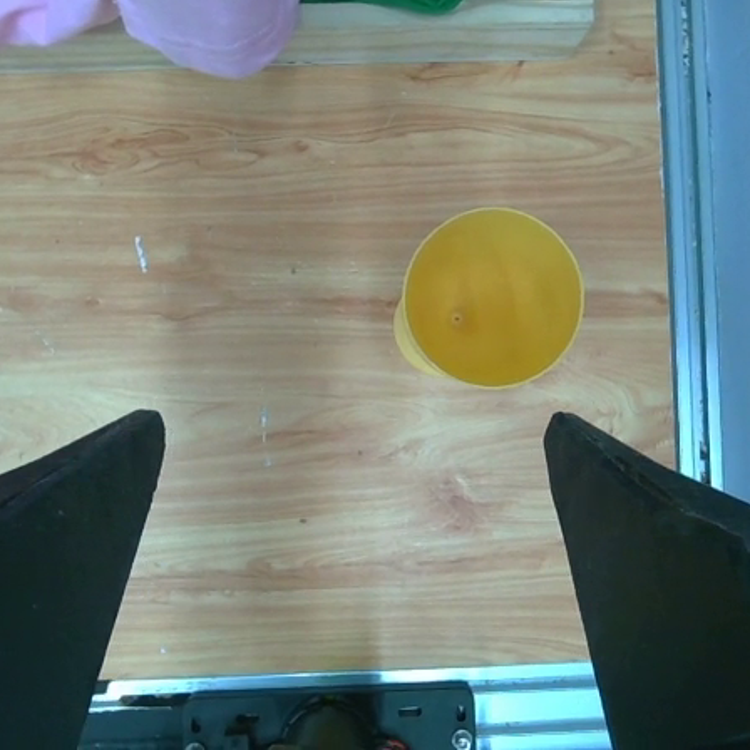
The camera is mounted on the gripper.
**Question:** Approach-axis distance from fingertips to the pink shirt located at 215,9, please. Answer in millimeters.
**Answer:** 190 millimeters

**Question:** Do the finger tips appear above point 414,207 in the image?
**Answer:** No

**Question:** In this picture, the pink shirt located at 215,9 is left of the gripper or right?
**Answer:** Left

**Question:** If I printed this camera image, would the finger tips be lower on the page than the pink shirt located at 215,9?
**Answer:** Yes

